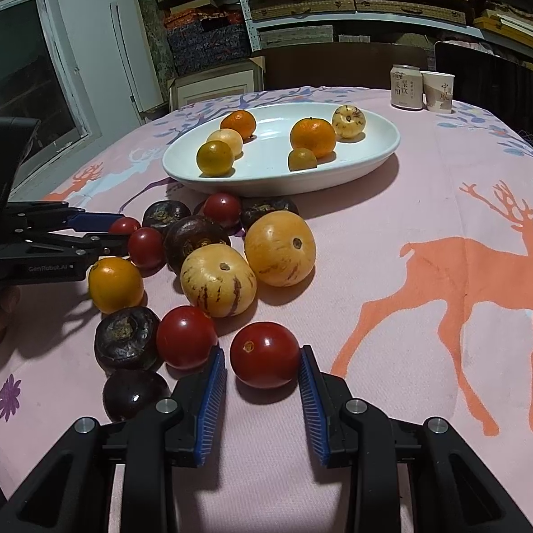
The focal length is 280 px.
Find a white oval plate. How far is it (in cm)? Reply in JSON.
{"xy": [263, 156], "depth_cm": 28.7}
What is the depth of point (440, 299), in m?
0.132
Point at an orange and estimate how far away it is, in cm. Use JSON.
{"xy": [313, 133], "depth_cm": 23.4}
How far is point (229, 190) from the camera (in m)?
0.208
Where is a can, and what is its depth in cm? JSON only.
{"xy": [406, 78], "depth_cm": 35.6}
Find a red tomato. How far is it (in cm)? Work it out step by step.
Position in the image: (265, 350)
Edge pixels: (230, 355), (300, 355)
Apparent span = 300 - 230 = 70 px
Real span ≈ 2.9 cm
Depth = focal length × real span / apparent span = 280 × 2.9 / 70 = 11.6 cm
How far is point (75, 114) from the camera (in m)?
1.059
